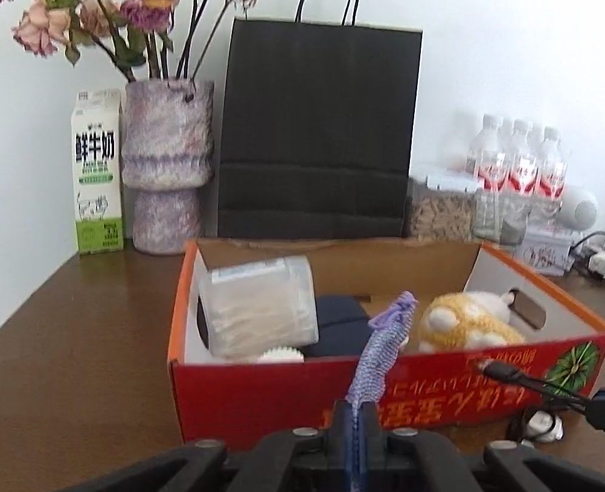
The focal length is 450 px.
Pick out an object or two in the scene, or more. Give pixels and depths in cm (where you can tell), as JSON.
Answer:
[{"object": "black paper bag", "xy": [320, 131], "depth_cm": 59.1}, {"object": "clear jar", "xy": [256, 312]}, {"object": "orange-and-white plush toy", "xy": [468, 323], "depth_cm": 34.4}, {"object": "red cardboard box", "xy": [438, 396], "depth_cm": 27.5}, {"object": "thin black cable", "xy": [534, 381]}, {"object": "purple knit cloth", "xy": [380, 349]}]

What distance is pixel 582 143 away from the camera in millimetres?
719

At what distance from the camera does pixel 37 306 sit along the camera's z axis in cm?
45.5

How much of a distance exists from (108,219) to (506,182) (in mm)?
621

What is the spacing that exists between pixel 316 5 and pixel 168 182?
350 millimetres

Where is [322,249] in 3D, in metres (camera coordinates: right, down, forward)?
(0.020, 0.004, 0.474)

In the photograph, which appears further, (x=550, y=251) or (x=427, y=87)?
(x=427, y=87)

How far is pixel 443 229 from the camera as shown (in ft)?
2.086

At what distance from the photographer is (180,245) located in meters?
0.632

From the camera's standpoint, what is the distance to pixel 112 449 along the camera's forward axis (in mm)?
262

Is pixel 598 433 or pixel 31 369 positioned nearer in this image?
pixel 598 433

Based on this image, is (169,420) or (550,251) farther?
(550,251)

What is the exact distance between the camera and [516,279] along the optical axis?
1.419ft

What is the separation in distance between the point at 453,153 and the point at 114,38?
0.555 meters

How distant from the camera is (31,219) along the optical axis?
0.707 metres

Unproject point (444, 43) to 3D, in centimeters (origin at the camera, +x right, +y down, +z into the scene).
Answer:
(22.1, -33.7, 66.2)

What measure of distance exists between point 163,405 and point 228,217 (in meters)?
0.340

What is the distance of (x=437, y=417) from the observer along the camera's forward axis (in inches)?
11.17
